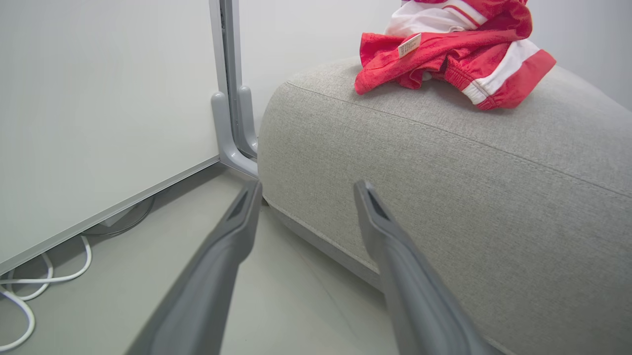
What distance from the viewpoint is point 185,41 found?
454mm

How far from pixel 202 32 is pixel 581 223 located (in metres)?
0.63

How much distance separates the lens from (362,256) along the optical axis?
35.8 centimetres

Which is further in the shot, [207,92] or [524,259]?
[207,92]

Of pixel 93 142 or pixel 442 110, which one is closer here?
pixel 442 110

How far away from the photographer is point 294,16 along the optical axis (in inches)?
26.17

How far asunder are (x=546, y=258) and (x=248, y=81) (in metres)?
0.65

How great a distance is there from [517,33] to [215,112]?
564mm

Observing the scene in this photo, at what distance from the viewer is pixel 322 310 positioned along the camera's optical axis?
16.51 inches

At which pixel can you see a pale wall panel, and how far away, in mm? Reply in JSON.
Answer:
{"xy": [98, 98], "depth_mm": 375}

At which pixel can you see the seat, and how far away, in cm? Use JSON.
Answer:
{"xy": [444, 207], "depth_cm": 25.3}

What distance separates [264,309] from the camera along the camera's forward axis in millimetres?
410

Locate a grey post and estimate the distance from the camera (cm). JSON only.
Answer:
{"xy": [236, 123], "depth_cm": 65.6}

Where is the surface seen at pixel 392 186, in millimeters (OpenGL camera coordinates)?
(89, -18, -281)

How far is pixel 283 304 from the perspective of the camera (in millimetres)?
421

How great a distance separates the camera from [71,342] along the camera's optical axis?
33.5 centimetres

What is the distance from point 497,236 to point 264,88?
634 mm

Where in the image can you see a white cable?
(30, 291)

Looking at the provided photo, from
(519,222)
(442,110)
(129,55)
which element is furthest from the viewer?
(129,55)

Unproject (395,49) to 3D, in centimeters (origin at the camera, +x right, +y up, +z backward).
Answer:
(9.9, 15.1, -29.6)

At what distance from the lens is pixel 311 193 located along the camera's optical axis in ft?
1.20
